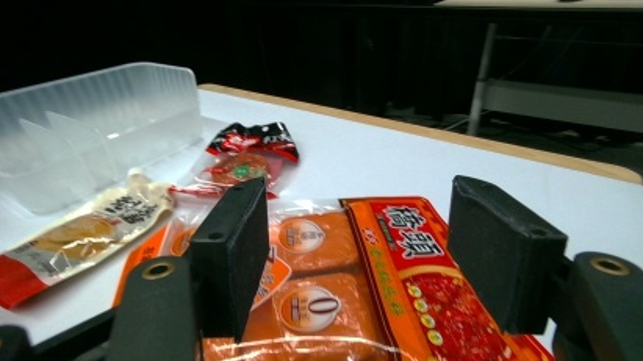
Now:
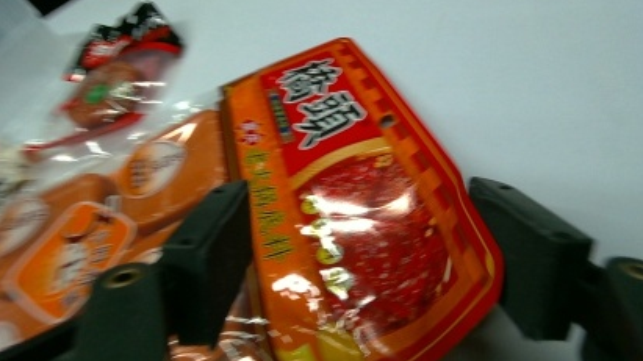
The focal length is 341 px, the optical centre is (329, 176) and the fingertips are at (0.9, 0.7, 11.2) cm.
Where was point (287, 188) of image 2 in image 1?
[397, 277]
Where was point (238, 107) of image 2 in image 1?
[359, 217]
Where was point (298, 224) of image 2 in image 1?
[406, 299]
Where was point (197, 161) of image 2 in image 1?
[333, 242]
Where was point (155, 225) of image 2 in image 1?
[308, 273]
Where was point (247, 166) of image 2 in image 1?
[371, 256]
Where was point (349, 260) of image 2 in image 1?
[440, 328]
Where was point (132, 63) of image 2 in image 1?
[265, 159]
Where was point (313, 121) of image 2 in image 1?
[410, 244]
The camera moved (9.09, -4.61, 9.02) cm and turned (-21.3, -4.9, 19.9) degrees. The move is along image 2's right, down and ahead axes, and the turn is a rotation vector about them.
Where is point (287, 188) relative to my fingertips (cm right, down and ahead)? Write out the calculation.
In image 1: (397, 277)
Lens distortion: small
With the camera's turn undone = (397, 277) rotated by (21.3, 4.9, -19.9) degrees = (434, 117)
Shift in x = 434 - 287 = 147 px
Pixels from centre = 434 - 329 = 105 px
Depth = (focal length * move right - pixels from centre * move ahead) / shift = (341 * 9.09 - 105 * 9.02) / 147 = (3099.69 - 947.1) / 147 = 2152.59 / 147 = 14.6 cm
Right of the camera = (x - centre x) * depth / focal length = (287 - 329) * 14.6 / 341 = -1.8 cm
Down from the camera = (y - centre y) * depth / focal length = (188 - 176) * 14.6 / 341 = 0.5 cm
From the fingertips = (right, down, depth) - fingertips = (-1.8, 0.5, 14.6) - (0.9, 0.7, 11.2) = (-2.7, -0.2, 3.4) cm
Between the fingers? no
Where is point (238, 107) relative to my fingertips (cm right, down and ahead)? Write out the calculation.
In image 1: (359, 217)
Lens distortion: small
With the camera's turn undone = (359, 217) rotated by (21.3, 4.9, -19.9) degrees = (380, 72)
Shift in x = 380 - 238 = 142 px
Pixels from centre = 380 - 329 = 51 px
Depth = (focal length * move right - pixels from centre * move ahead) / shift = (341 * 9.09 - 51 * 9.02) / 142 = (3099.69 - 460.02) / 142 = 2639.67 / 142 = 18.6 cm
Right of the camera = (x - centre x) * depth / focal length = (238 - 329) * 18.6 / 341 = -5.0 cm
Down from the camera = (y - centre y) * depth / focal length = (107 - 176) * 18.6 / 341 = -3.8 cm
From the fingertips = (right, down, depth) - fingertips = (-5.0, -3.8, 18.6) - (0.9, 0.7, 11.2) = (-5.9, -4.5, 7.4) cm
Between the fingers? no
